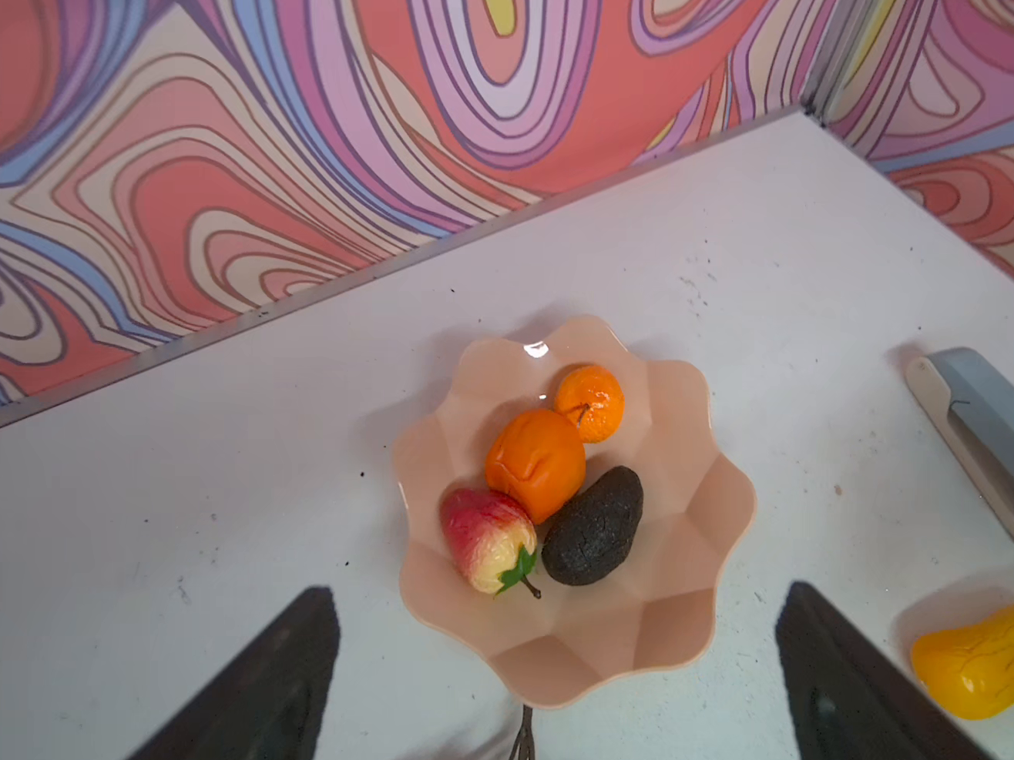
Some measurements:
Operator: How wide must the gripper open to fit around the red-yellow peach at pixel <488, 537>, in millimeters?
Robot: 58
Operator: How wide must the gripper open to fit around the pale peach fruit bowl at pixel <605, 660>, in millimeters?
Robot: 237
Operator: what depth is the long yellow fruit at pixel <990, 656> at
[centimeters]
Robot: 33
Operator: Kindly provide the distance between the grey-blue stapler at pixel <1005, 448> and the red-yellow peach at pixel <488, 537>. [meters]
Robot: 0.40
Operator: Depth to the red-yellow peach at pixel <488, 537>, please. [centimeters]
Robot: 34
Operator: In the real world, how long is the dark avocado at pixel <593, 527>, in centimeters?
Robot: 9
